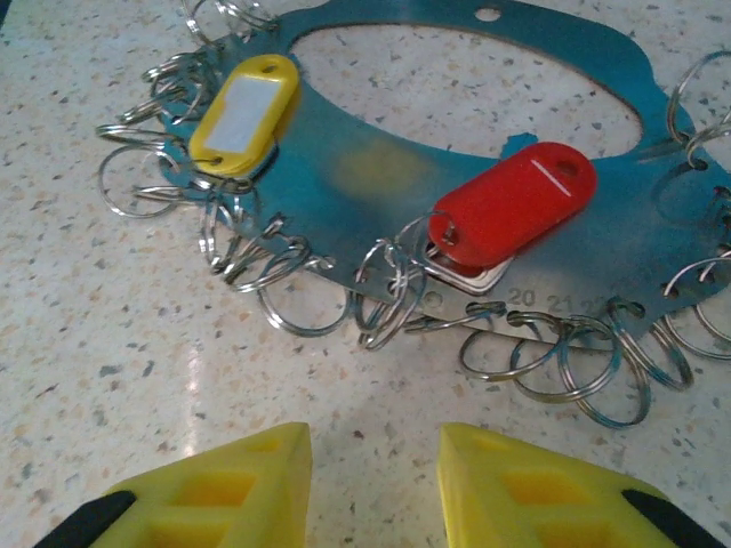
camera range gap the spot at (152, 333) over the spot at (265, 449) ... 35 millimeters
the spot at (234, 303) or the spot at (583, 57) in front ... The spot at (234, 303)
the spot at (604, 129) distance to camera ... 128 millimeters
